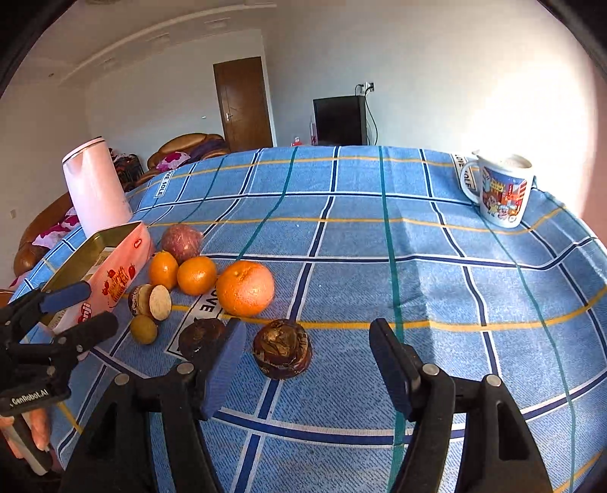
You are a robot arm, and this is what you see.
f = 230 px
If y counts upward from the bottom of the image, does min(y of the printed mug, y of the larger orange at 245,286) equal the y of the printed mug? no
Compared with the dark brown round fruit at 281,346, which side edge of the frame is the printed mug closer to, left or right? right
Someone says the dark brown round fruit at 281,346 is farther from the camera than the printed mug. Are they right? no
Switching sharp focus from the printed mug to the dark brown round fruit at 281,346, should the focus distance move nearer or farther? nearer
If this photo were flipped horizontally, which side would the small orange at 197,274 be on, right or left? right
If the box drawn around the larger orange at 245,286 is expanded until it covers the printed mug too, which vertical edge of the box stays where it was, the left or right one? left
